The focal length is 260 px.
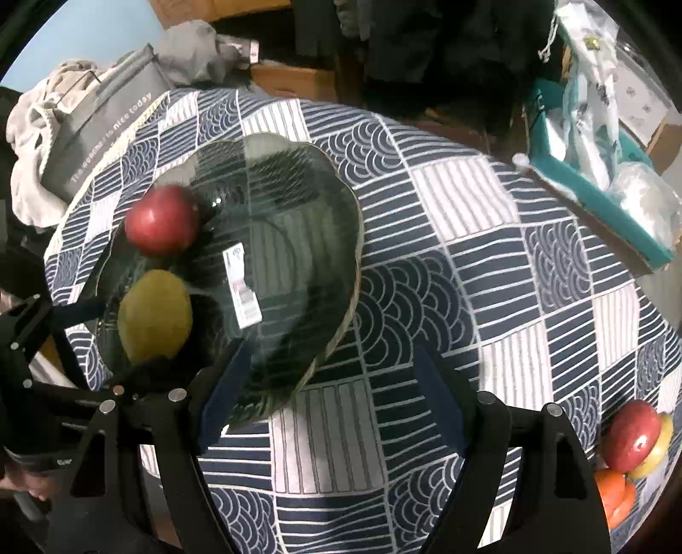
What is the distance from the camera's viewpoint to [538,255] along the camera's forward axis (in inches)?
6.20

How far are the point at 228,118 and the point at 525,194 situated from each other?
0.333 metres

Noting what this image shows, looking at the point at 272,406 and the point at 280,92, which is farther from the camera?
the point at 280,92

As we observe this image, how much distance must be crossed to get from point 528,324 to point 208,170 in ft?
1.094

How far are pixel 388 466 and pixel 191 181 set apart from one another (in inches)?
12.53

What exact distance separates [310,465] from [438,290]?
138 millimetres

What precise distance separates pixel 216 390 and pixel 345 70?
0.722 m

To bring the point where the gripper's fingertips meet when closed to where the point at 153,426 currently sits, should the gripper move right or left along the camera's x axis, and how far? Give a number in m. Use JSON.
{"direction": "left", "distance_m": 0.050}

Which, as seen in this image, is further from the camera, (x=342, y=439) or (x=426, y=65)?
(x=426, y=65)

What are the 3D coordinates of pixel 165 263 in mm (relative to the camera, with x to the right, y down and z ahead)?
(-157, -12, 217)

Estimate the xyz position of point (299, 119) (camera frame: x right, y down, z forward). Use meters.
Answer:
(-0.032, -0.163, 0.240)

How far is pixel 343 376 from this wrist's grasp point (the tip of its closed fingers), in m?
0.036

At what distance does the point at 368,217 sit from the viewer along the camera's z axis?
197 mm

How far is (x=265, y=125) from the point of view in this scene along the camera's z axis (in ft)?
0.816

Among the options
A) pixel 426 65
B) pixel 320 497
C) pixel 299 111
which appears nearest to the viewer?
pixel 320 497

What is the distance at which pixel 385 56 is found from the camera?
296mm

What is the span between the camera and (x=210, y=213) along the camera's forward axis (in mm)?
234

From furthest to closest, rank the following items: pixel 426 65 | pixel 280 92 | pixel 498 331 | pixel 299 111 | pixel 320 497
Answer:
pixel 280 92
pixel 426 65
pixel 299 111
pixel 498 331
pixel 320 497

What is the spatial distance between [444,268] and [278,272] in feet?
0.404

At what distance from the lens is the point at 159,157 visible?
289 millimetres

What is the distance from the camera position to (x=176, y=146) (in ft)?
0.943

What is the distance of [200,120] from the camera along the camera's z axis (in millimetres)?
286

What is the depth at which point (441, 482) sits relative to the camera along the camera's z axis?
0.400 ft

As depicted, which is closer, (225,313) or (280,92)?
(225,313)

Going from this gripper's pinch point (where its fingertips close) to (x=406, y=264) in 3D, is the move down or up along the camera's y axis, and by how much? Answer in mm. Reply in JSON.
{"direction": "up", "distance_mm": 44}

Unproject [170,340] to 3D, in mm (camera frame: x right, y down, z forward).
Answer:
(-113, 46, 158)

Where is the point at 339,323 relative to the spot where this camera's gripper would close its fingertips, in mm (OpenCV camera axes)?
(5, -5, 40)
